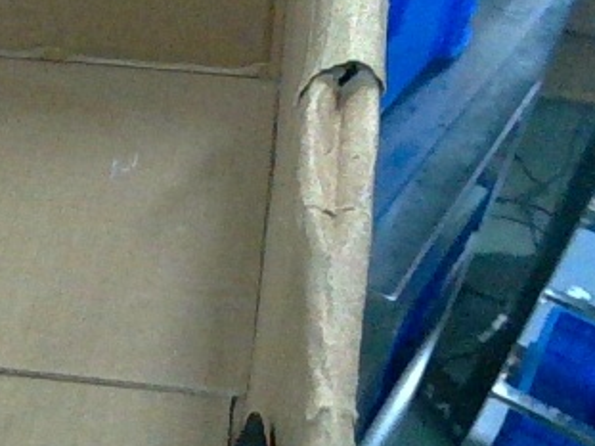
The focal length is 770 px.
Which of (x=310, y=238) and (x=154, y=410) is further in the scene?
(x=154, y=410)

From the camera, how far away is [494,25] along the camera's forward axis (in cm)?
72.8

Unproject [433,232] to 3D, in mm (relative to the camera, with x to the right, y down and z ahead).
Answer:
(88, 7, 517)

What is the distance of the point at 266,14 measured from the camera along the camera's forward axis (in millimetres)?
294

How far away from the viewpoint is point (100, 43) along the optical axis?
32.6 cm

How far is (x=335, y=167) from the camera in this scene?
8.6 cm

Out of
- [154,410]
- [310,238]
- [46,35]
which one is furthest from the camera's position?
[46,35]

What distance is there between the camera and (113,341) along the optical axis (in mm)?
265

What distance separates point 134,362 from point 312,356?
0.654 ft

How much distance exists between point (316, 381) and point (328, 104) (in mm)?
34

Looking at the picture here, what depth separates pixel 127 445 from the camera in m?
0.245

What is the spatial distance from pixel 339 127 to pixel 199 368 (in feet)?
0.614

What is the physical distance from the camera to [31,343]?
0.261 meters

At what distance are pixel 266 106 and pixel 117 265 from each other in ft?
0.306

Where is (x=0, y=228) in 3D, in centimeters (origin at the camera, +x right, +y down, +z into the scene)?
(-11.5, 0.2, 28.7)

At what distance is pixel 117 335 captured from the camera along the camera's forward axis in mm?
267

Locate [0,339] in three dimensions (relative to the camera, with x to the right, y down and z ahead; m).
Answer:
(-0.105, 0.042, 0.261)

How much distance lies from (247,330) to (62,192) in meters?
0.095

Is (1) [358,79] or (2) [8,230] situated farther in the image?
(2) [8,230]

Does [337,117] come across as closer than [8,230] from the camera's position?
Yes

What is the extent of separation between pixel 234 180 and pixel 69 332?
0.294 feet

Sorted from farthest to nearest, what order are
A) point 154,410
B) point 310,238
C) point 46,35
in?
point 46,35 → point 154,410 → point 310,238

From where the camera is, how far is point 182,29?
31.8 centimetres
